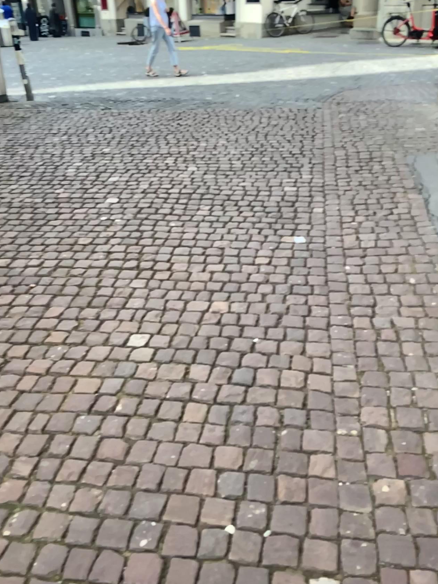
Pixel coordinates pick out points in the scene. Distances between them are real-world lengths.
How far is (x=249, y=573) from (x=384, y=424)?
0.78 m

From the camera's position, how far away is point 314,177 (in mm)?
4606

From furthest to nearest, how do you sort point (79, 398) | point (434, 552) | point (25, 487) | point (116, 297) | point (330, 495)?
point (116, 297) → point (79, 398) → point (25, 487) → point (330, 495) → point (434, 552)

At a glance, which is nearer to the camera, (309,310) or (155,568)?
(155,568)

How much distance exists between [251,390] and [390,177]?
9.50ft

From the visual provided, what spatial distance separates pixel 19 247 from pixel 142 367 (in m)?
1.75

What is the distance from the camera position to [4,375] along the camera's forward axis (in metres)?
2.48

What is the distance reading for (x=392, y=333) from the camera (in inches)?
99.8

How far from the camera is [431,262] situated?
3.11 metres

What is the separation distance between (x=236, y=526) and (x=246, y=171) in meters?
3.59

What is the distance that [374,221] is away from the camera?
12.2 ft

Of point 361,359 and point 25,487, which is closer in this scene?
point 25,487

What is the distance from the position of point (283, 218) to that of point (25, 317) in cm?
188

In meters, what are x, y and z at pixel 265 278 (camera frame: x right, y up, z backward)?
(0.26, 0.08, -3.11)

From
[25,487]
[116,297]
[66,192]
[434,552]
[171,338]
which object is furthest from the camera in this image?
[66,192]

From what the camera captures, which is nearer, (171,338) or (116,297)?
(171,338)

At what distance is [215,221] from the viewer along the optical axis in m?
3.90

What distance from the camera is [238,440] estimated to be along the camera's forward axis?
6.59ft

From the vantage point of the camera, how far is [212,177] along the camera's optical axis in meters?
4.73

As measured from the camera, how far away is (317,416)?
82.6 inches

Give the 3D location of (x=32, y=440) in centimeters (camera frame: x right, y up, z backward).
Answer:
(-71, -56, -210)

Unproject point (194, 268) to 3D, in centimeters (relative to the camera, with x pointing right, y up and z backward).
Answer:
(-15, 14, -328)

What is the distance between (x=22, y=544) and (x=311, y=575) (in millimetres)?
876
